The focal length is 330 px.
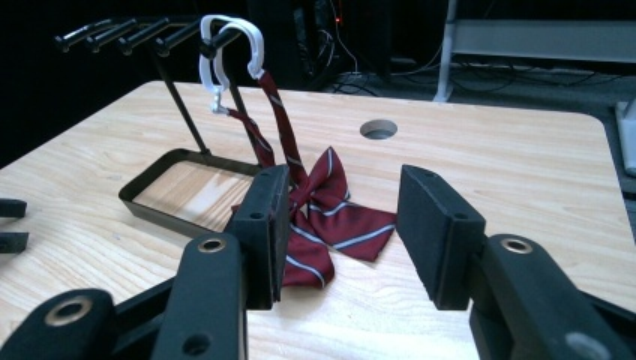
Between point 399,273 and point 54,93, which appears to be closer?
point 399,273

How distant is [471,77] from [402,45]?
1.437 feet

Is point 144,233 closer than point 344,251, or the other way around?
point 344,251

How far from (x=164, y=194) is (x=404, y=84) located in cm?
166.1

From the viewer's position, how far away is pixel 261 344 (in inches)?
9.76

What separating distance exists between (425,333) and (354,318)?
5.2 centimetres

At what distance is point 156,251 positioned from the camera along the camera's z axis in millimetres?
336

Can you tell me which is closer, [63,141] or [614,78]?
[63,141]

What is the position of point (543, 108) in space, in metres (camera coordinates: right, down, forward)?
(1.011, -0.317, 1.446)

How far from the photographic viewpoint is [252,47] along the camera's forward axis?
231 mm

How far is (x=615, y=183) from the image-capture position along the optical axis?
0.31m

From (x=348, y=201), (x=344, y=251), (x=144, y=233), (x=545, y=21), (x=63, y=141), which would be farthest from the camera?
(x=545, y=21)

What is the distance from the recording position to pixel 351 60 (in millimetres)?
1952

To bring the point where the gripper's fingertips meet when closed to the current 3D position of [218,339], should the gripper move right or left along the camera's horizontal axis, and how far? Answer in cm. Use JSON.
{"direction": "left", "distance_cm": 2.3}

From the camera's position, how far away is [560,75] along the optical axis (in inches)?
63.73

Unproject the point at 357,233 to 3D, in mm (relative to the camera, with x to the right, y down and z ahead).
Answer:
(37, 49, 301)

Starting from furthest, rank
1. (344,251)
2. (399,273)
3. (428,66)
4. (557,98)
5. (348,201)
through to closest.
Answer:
(428,66) > (557,98) > (348,201) > (344,251) > (399,273)

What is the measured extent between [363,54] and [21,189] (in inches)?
67.58

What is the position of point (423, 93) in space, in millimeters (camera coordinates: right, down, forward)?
(557, -451, 1706)

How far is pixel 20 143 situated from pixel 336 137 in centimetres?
108.4

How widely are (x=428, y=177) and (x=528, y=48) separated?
5.172 feet

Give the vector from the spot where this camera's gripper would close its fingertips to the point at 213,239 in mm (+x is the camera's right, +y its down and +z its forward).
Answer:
(-31, 6, -42)

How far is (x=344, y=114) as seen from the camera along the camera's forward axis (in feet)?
1.57

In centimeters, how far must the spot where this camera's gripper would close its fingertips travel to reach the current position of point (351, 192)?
24.5

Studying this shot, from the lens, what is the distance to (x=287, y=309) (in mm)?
265

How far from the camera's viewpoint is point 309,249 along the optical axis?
283 millimetres

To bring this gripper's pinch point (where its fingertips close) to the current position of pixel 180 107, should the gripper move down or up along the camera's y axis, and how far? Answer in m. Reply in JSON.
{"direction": "up", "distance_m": 0.088}
